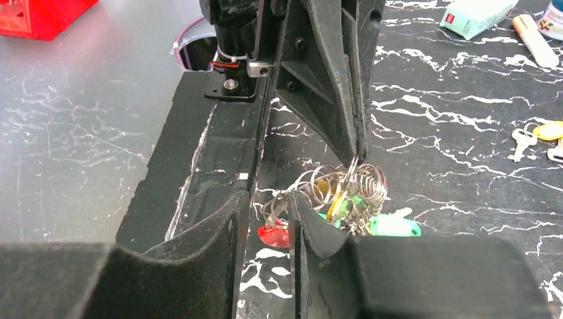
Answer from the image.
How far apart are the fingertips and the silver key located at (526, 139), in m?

0.350 meters.

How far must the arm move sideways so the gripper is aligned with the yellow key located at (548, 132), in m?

Right 0.322 meters.

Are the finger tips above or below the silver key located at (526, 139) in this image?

Below.

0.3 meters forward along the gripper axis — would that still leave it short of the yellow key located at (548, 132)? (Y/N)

N.

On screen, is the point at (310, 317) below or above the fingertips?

Below.

